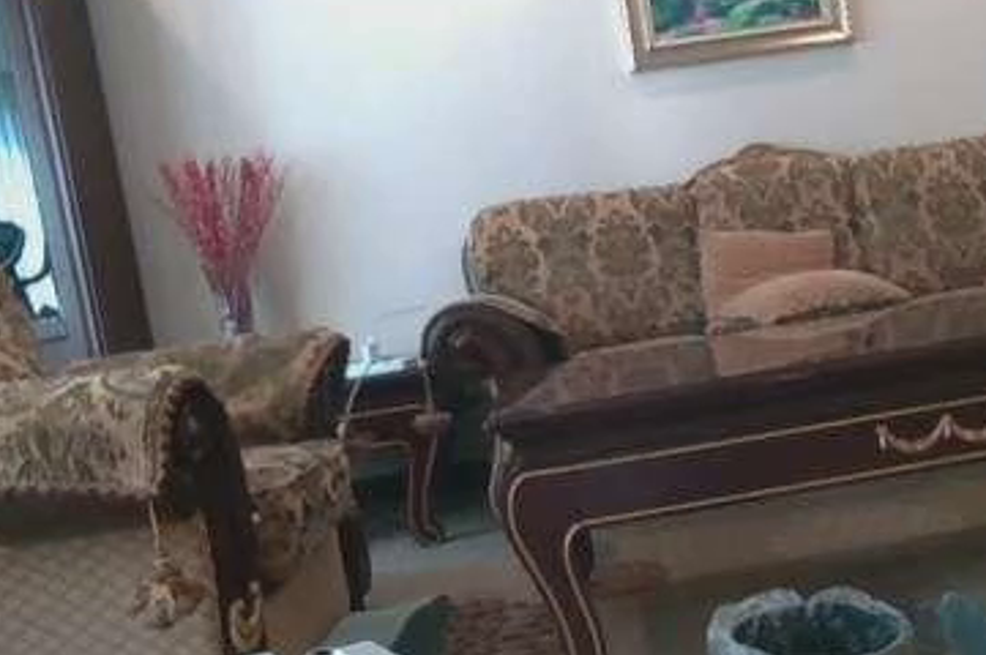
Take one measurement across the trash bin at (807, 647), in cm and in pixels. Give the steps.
Actual size: about 22.4 cm
Edge pixels: (708, 650), (913, 644)
Size in pixels = sqrt((913 - 708)^2 + (650 - 644)^2) = 205 px
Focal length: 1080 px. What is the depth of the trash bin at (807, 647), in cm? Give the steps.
Depth = focal length * actual size / size in pixels = 1080 * 22.4 / 205 = 118.0 cm
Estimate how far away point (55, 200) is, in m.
3.235
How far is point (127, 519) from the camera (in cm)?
143.4
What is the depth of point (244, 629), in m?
1.575
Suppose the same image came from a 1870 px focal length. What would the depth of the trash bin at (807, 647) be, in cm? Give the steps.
Depth = focal length * actual size / size in pixels = 1870 * 22.4 / 205 = 204.3 cm
